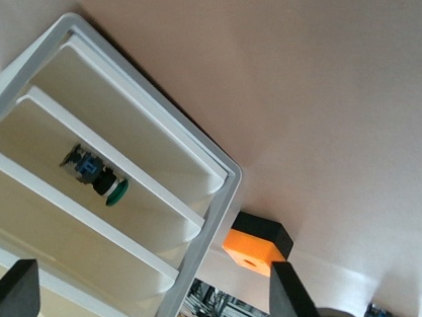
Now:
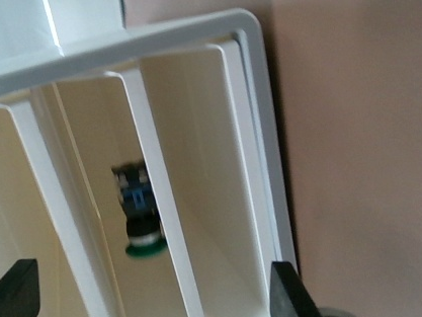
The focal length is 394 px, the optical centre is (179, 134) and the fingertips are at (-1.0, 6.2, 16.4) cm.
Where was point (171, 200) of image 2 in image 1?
[112, 148]
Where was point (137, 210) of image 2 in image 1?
[94, 174]
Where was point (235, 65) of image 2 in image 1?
[84, 47]
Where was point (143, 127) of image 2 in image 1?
[62, 115]
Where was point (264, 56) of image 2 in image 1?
[95, 31]
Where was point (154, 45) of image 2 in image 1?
[30, 69]
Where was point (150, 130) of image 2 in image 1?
[66, 114]
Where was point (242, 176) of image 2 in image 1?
[142, 111]
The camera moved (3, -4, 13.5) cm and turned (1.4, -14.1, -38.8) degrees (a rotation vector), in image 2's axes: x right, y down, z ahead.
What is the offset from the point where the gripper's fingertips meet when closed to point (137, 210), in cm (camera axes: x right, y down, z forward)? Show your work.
Same point in image 1: (94, 174)
Lens distortion: small
Corrected for the turn = (94, 174) rotated by (-1.4, 14.1, 38.8) degrees = (176, 152)
Disparity in y = 152 − 210 = -58 px
Pixels from centre = 152 − 134 = 18 px
Depth = (focal length × move down − pixels from centre × move ahead) / disparity = (394 × (-4) − 18 × 13.5) / (-58) = (-1576 − 243) / (-58) = -1819 / (-58) = 31.4 cm
Right of the camera = (x − centre x) × depth / focal length = (137 − 179) × 31.4 / 394 = -3.3 cm
Down from the camera = (y − centre y) × depth / focal length = (210 − 134) × 31.4 / 394 = 6.1 cm
From the fingertips = (right, down, depth) − fingertips = (-3.3, 6.1, 31.4) − (-1.0, 6.2, 16.4) = (-2.3, -0.1, 15.0) cm
Between the fingers? no
